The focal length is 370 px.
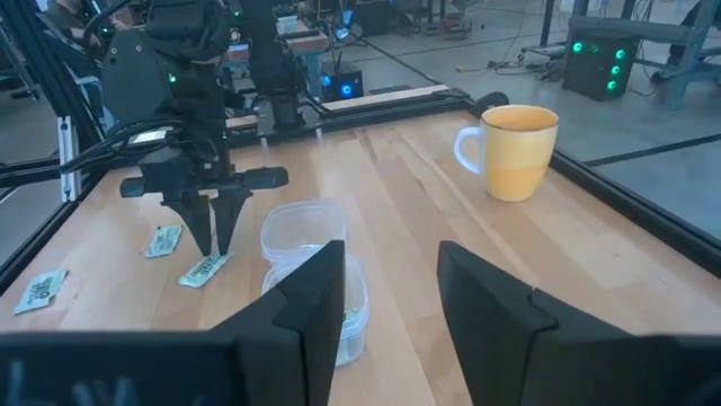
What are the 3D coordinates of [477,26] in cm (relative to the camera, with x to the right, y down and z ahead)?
(169.9, -256.1, 523.5)

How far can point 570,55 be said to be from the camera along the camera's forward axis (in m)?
3.660

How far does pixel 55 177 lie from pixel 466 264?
85.1 cm

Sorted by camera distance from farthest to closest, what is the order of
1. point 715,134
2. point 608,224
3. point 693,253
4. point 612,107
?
1. point 612,107
2. point 715,134
3. point 608,224
4. point 693,253

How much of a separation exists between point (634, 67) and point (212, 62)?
4636 millimetres

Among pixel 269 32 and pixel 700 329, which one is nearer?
pixel 700 329

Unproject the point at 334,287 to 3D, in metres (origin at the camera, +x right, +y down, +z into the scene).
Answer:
(-0.006, 0.018, 0.077)

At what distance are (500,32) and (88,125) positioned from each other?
553.4 centimetres

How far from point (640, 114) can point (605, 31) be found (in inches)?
36.07

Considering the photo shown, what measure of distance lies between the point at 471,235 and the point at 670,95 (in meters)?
4.091

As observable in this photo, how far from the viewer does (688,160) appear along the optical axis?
7.979 ft

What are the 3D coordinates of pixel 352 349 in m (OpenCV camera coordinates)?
(-0.007, 0.119, 0.294)

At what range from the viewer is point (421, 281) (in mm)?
372

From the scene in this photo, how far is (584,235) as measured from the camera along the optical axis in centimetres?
40.8

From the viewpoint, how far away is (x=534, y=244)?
404mm

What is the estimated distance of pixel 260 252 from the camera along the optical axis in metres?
0.439

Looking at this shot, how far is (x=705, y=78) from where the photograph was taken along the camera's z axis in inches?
128.41

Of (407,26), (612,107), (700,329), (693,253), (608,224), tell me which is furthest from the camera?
(407,26)

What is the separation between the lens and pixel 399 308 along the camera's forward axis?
1.130 ft

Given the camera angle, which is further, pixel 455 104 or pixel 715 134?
pixel 715 134

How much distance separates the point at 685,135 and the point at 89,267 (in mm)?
3704

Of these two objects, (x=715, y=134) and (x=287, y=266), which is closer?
(x=287, y=266)

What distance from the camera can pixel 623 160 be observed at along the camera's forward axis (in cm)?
252.7
